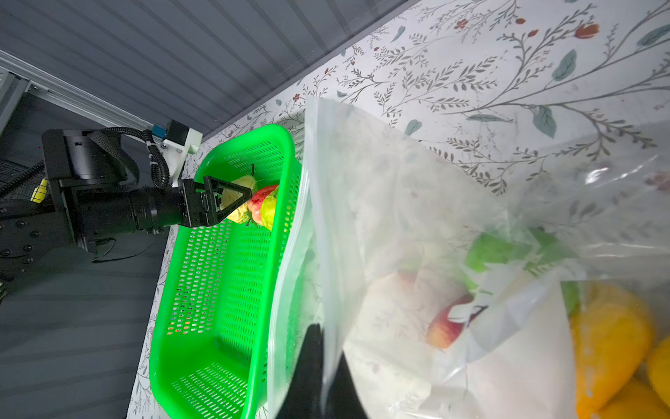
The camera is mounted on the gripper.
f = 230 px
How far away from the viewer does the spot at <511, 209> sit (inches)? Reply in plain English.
I'd say 8.9 inches.
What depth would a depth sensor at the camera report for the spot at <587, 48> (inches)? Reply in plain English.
8.8 inches or so.
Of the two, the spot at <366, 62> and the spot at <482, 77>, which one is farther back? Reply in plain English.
The spot at <366, 62> is the farther one.
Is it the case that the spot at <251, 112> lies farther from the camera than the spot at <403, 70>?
yes
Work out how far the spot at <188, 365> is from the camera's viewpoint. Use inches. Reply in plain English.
It's 14.9 inches away.
